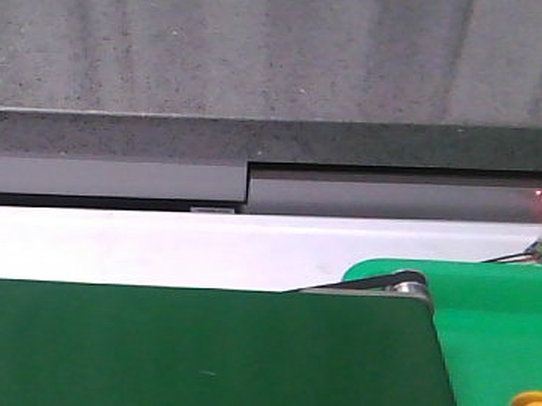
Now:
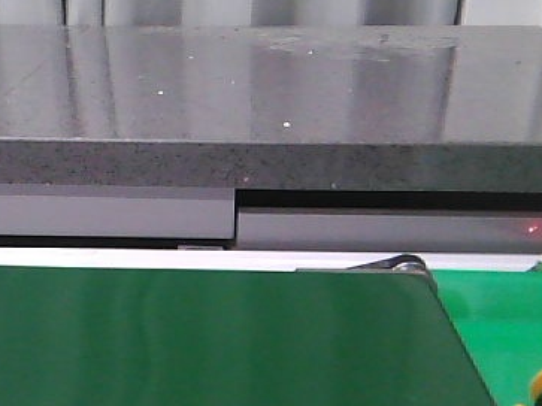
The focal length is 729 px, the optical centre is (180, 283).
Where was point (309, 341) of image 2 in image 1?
[310, 381]
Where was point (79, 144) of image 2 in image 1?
[94, 116]
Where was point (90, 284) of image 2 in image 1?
[109, 304]
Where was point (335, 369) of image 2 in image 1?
out of view
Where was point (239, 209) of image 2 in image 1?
[251, 175]
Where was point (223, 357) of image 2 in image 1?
[231, 401]
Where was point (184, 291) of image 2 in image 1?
[197, 316]
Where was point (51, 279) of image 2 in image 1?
[73, 298]
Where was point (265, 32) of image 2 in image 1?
out of view
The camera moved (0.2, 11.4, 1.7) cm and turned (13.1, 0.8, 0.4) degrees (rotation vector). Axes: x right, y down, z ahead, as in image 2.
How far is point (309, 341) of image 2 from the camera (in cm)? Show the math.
In image 1: (310, 381)
Lens distortion: small
With the camera's turn undone = (310, 381) rotated by (-13.1, -0.8, -0.4) degrees = (308, 558)
Disparity in y = 558 − 341 = 217 px
Pixels from centre = 558 − 283 = 275 px
Depth = (focal length × move down − pixels from centre × move ahead) ÷ disparity = (729 × 11.4 − 275 × 1.7) ÷ 217 = (8310.6 − 467.5) ÷ 217 = 7843.1 ÷ 217 = 36.1 cm
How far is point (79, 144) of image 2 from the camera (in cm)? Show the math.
In image 1: (94, 116)
Lens distortion: small
With the camera's turn undone = (94, 116) rotated by (-13.1, -0.8, -0.4) degrees = (85, 286)
Disparity in y = 286 − 144 = 142 px
Pixels from centre = 286 − 283 = 3 px
Depth = (focal length × move down − pixels from centre × move ahead) ÷ disparity = (729 × 11.4 − 3 × 1.7) ÷ 142 = (8310.6 − 5.1) ÷ 142 = 8305.5 ÷ 142 = 58.5 cm
